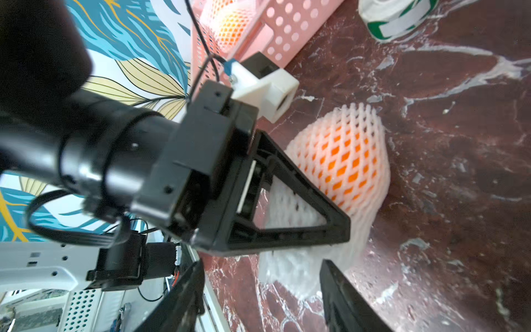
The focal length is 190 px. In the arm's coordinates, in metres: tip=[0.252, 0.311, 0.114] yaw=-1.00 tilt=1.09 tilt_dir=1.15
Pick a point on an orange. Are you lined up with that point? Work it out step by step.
Orange: pixel (345, 161)
Where the gripper would land, going straight down: (292, 266)
Error right in the image ≈ 0.032 m
Error up in the image ≈ 0.060 m
Image right, in the arm's axes = (cos(yaw), sin(yaw)) = (cos(-1.00), sin(-1.00)) = (0.540, -0.841)
Image up, in the arm's axes = (-sin(yaw), cos(yaw)) = (0.841, 0.540)
Move = error right · image right + error up · image up = 0.032 · (0.540, -0.841) + 0.060 · (0.841, 0.540) = (0.068, 0.005) m
Target = tip + move = (0.252, 0.311) + (0.068, 0.005) = (0.320, 0.316) m
Length of the move = √(0.068² + 0.005²) = 0.068 m
Lined up (within 0.02 m)? 0.068 ≥ 0.02, so no
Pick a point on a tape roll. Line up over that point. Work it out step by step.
Tape roll: pixel (394, 17)
Where the gripper would land, going straight down: (292, 266)
Error right in the image ≈ 0.079 m
Error up in the image ≈ 0.170 m
Image right, in the arm's axes = (cos(yaw), sin(yaw)) = (cos(-1.00), sin(-1.00)) = (0.540, -0.841)
Image up, in the arm's axes = (-sin(yaw), cos(yaw)) = (0.841, 0.540)
Move = error right · image right + error up · image up = 0.079 · (0.540, -0.841) + 0.170 · (0.841, 0.540) = (0.186, 0.025) m
Target = tip + move = (0.252, 0.311) + (0.186, 0.025) = (0.438, 0.336) m
Length of the move = √(0.186² + 0.025²) = 0.188 m
Lined up before the move (within 0.02 m)? 0.188 ≥ 0.02, so no
